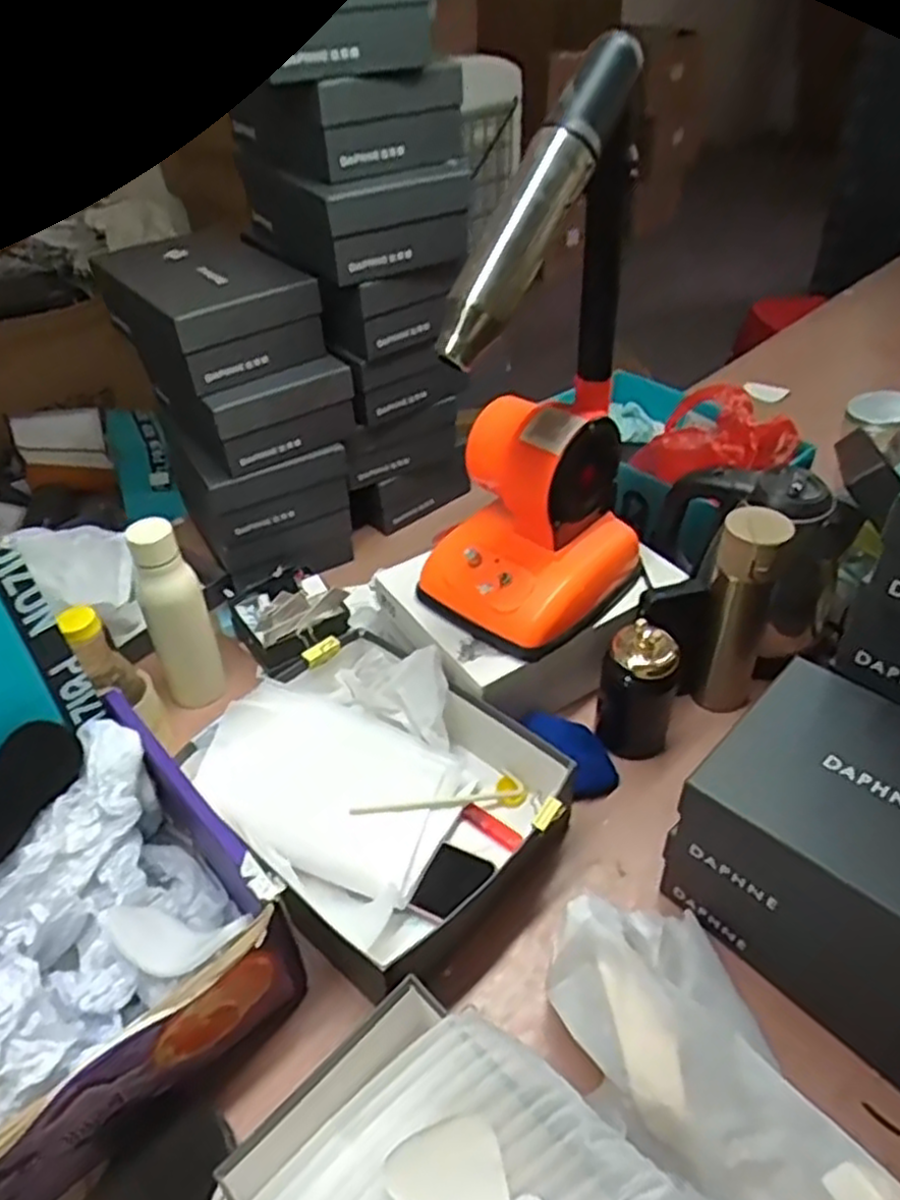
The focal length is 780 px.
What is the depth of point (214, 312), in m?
0.94
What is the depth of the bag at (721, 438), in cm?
98.8
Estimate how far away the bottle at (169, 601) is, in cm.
86.7
